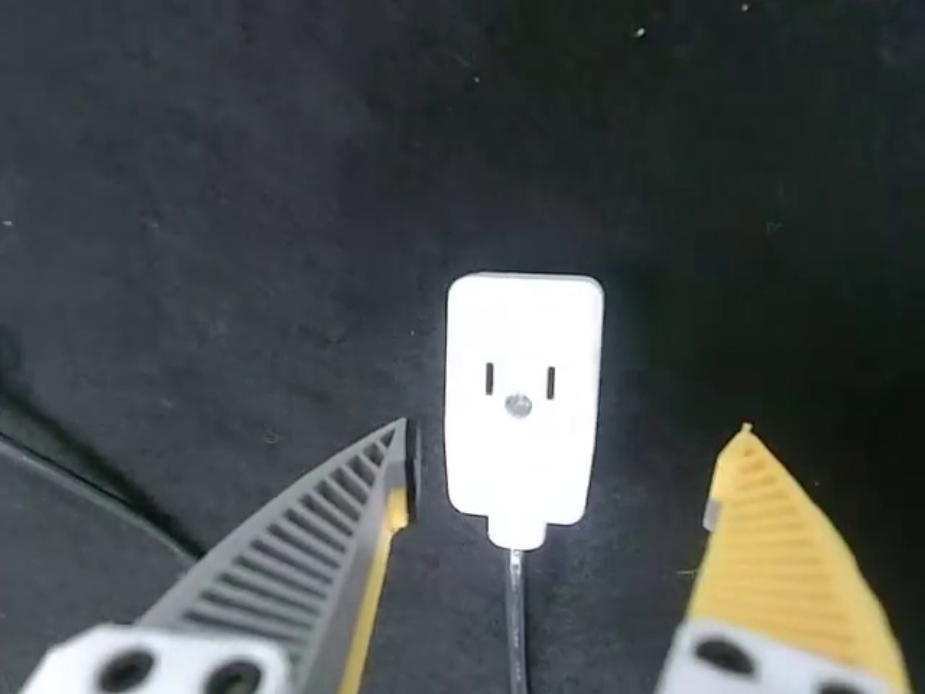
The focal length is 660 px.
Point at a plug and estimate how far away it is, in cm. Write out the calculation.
Position in the image: (522, 331)
Opposite edges: (445, 409), (596, 413)
Apparent size = sqrt((596 - 445)^2 + (413 - 409)^2) = 151 px
Actual size ≈ 2.7 cm
Depth = focal length * actual size / apparent size = 660 * 2.7 / 151 = 11.8 cm
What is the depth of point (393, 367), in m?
0.151
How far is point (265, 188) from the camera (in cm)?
15.0
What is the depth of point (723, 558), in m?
0.092
